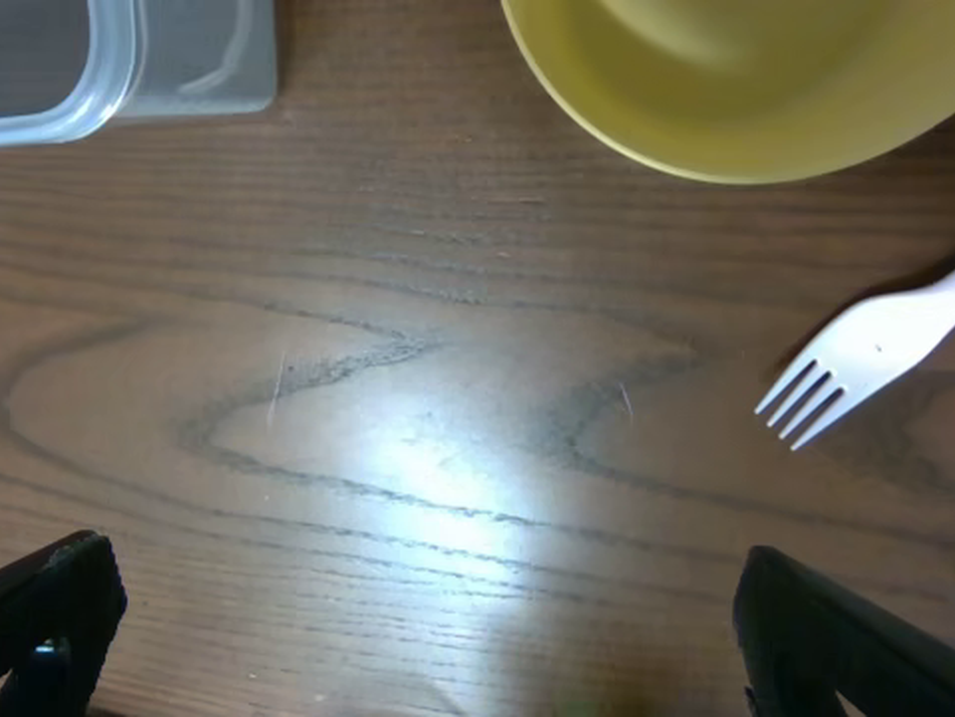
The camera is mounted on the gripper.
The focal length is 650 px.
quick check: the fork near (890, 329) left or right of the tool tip Right, that's it.
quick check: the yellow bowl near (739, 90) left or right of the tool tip Right, that's it.
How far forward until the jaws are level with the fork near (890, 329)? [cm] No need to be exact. Around 10 cm forward.
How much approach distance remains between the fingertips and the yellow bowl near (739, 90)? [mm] About 122 mm along the axis.
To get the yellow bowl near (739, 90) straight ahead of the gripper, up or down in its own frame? The gripper should go up.
